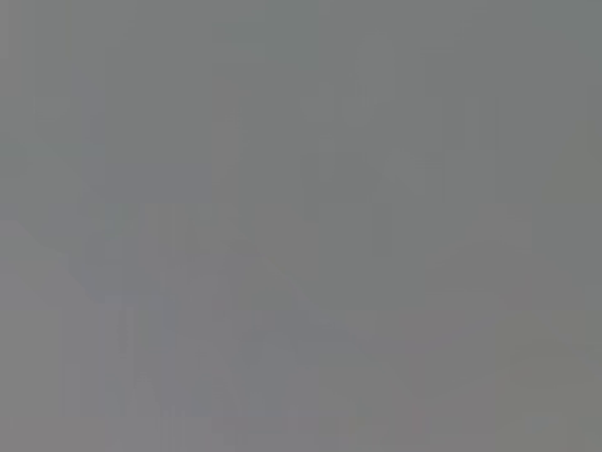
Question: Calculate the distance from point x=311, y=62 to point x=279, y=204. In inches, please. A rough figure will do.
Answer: approx. 2 inches

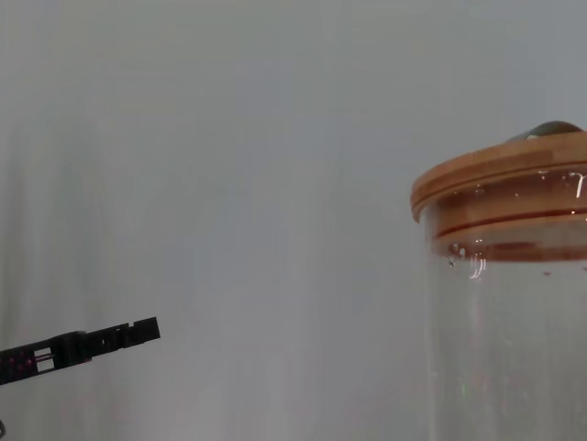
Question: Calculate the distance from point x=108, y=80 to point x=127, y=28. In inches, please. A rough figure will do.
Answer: approx. 2 inches

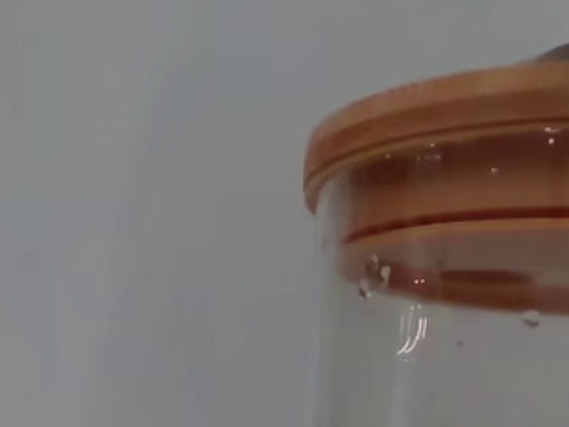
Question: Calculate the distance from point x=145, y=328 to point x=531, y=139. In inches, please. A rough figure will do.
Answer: approx. 8 inches

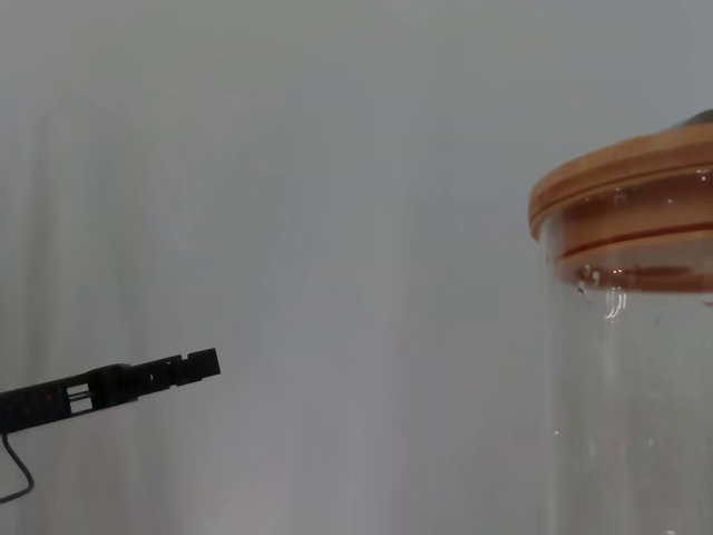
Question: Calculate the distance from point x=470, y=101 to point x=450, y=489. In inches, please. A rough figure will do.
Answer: approx. 9 inches

